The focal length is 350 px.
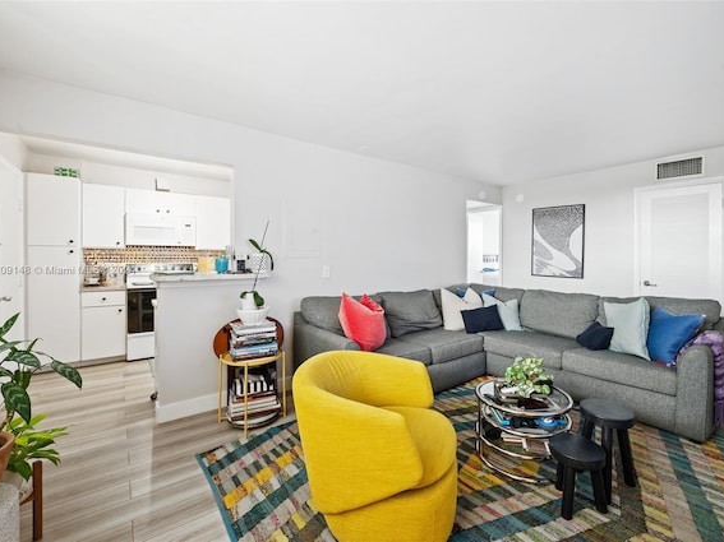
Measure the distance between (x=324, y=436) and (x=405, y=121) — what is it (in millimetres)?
2616

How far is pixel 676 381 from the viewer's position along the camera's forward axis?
2.42 meters

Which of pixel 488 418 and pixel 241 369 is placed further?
pixel 241 369

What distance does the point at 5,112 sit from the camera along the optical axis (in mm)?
2394

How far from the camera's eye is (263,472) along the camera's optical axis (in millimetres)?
2155

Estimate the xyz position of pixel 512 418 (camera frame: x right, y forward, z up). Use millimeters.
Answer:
(922, 2095, -902)

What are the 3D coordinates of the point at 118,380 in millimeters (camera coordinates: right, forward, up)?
(-2584, 3899, -1170)

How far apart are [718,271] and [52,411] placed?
663 cm

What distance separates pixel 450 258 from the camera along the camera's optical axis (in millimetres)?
4976

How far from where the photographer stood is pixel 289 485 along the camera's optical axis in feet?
6.63

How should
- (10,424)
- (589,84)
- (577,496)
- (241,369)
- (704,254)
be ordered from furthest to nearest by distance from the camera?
(704,254) → (241,369) → (589,84) → (577,496) → (10,424)

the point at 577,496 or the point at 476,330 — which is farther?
the point at 476,330

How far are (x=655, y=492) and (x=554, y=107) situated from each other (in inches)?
104

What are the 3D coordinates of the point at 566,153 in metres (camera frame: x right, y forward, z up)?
(2.34, 3.89, 1.34)

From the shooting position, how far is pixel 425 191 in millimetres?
4693

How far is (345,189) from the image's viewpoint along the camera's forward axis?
155 inches

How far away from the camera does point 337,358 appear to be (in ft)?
6.37

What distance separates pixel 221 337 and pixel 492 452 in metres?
2.29

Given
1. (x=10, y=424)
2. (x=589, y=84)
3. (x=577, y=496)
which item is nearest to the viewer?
(x=10, y=424)

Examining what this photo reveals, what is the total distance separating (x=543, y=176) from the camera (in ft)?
16.3

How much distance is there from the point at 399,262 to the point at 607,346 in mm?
2345

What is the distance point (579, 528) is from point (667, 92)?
2.88 meters

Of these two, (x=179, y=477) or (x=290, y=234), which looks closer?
(x=179, y=477)
